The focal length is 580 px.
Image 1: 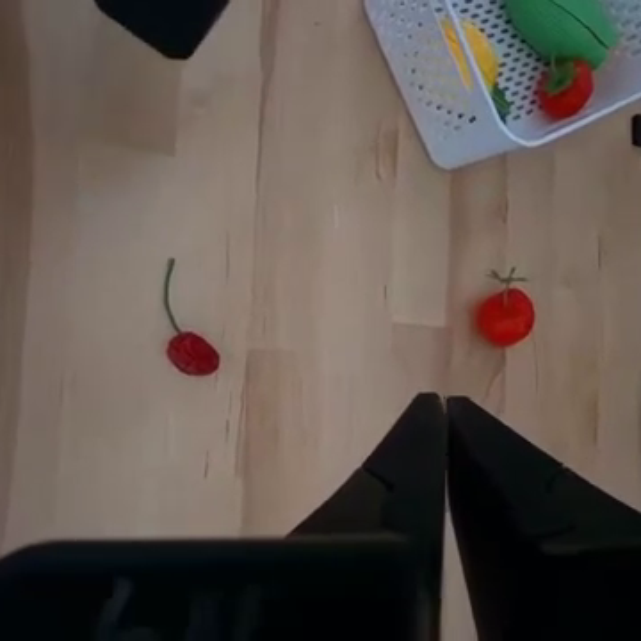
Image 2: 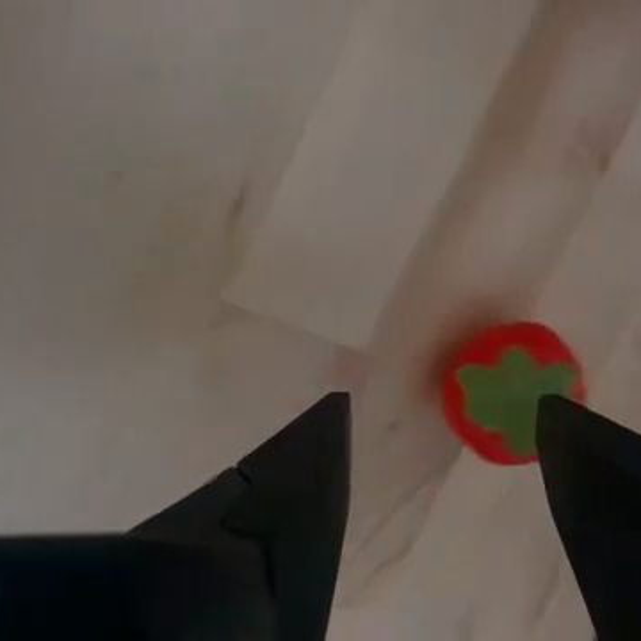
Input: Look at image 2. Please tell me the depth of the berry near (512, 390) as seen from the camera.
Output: 14.7 cm
